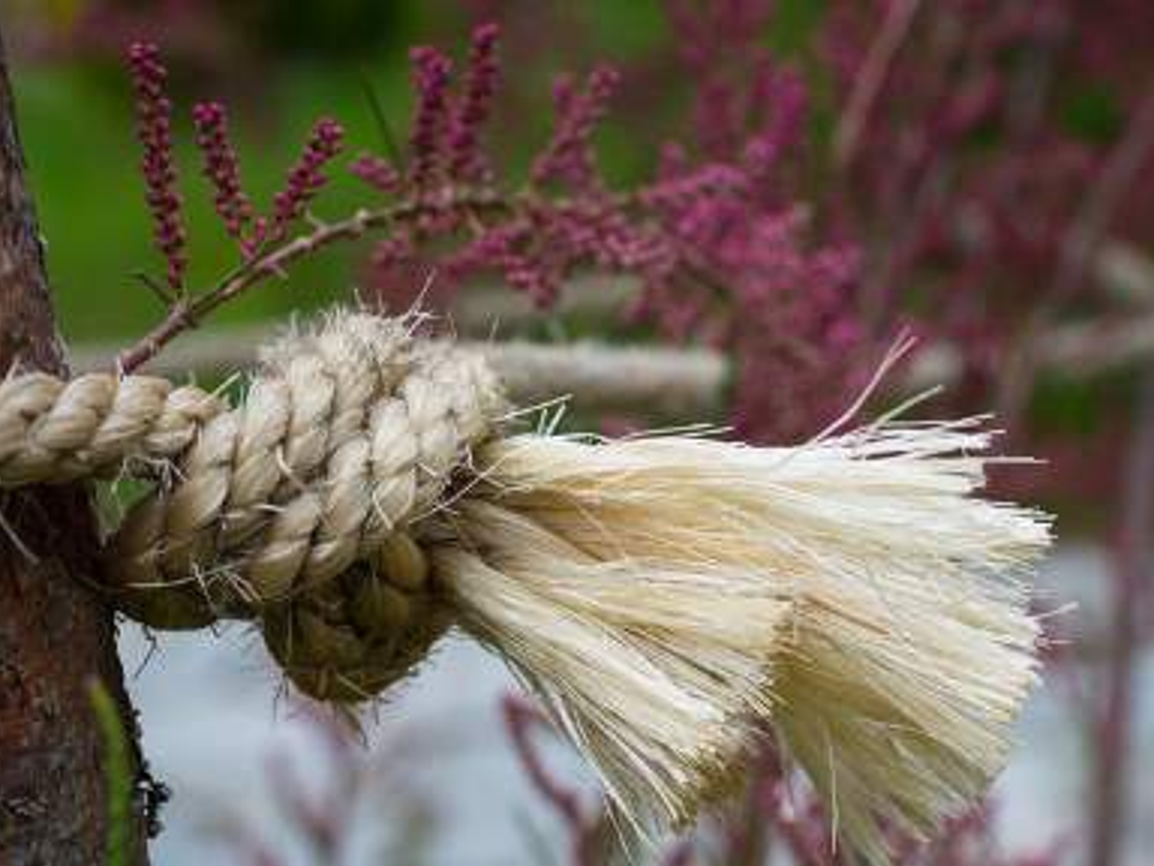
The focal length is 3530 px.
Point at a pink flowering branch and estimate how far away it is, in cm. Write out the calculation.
Position in the image: (157, 157)
Opposite edges: (142, 43), (175, 293)
Span in pixels = √((175 − 142)² + (293 − 43)²) = 252 px
Real span ≈ 3.3 cm
Depth = focal length × real span ÷ span in pixels = 3530 × 3.3 ÷ 252 = 46.2 cm
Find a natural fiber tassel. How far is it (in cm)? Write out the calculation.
Position in the image: (842, 581)
Opposite edges: (512, 437), (1017, 708)
Span in pixels = √((1017 − 512)² + (708 − 437)²) = 573 px
Real span ≈ 7.9 cm
Depth = focal length × real span ÷ span in pixels = 3530 × 7.9 ÷ 573 = 48.7 cm
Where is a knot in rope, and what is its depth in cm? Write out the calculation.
Position in the image: (317, 503)
Opposite edges: (193, 626), (449, 344)
Span in pixels = √((449 − 193)² + (626 − 344)²) = 381 px
Real span ≈ 5.1 cm
Depth = focal length × real span ÷ span in pixels = 3530 × 5.1 ÷ 381 = 47.3 cm
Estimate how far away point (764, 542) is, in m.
0.49
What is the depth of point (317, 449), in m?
0.47
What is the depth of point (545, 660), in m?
0.48
